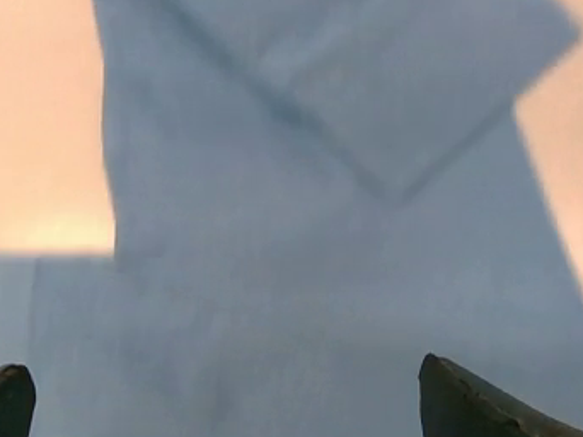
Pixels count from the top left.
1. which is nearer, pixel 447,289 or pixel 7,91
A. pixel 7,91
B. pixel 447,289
B.
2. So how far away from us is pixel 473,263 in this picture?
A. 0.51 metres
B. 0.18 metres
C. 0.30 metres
C.
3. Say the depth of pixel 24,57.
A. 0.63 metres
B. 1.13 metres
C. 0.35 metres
C.
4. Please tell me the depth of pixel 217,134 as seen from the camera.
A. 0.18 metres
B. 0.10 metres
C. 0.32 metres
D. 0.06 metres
C.
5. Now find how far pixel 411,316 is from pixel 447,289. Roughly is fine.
0.02 metres.
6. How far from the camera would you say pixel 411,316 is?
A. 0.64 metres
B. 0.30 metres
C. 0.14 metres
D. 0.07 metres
B.
